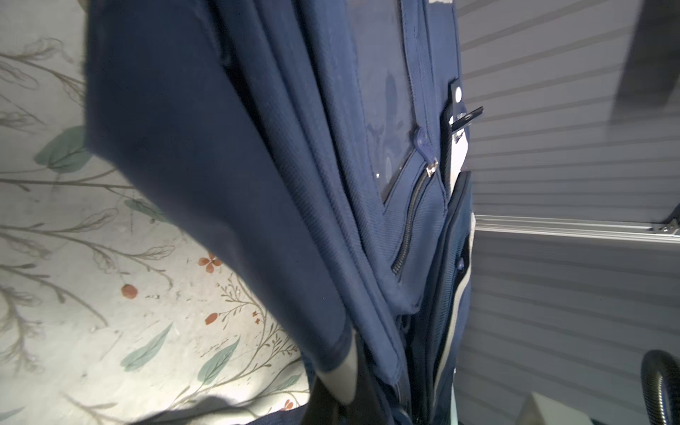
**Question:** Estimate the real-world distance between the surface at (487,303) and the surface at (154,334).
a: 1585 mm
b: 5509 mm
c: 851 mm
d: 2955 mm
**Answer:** c

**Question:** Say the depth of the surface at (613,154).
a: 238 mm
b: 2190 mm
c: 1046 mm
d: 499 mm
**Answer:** d

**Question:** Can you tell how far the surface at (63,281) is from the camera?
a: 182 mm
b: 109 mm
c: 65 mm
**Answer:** b

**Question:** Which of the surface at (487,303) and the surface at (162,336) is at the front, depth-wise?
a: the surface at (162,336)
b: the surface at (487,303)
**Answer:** a

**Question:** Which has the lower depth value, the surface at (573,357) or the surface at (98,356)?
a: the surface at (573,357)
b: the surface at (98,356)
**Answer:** b

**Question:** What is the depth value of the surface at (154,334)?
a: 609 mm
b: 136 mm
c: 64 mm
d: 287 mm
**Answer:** b

